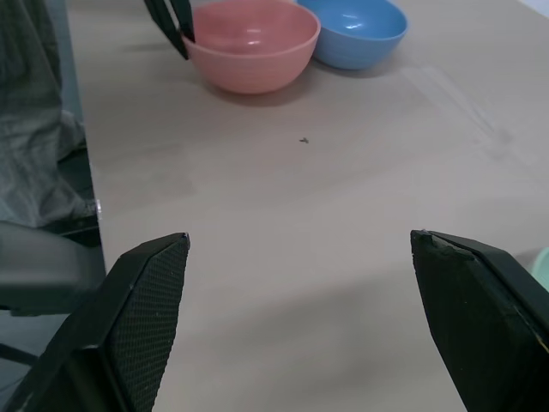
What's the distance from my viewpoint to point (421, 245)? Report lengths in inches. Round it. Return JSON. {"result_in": 4}
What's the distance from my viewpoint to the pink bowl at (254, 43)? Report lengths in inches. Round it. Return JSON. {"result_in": 15}
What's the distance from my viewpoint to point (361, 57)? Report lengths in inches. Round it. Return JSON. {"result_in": 14}
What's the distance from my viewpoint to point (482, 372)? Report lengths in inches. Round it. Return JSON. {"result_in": 3}
